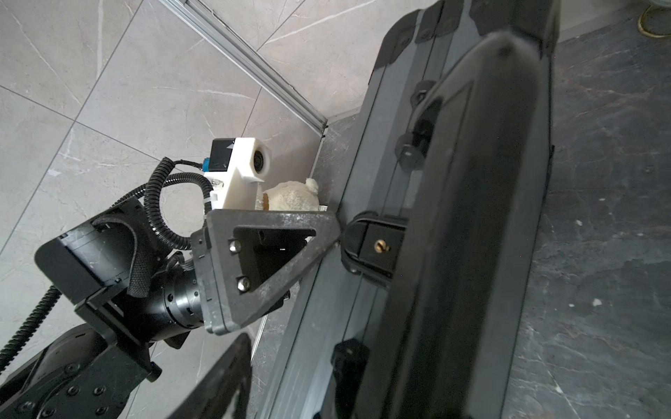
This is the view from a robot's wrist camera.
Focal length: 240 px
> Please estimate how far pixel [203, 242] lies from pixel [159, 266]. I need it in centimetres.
6.4 centimetres
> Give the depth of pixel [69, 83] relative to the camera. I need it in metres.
0.375 metres
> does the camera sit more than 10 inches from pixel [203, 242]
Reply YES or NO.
NO
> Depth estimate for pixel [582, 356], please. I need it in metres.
0.202 metres
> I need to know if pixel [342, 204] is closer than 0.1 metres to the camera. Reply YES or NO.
NO
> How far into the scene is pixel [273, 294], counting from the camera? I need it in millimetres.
130 millimetres
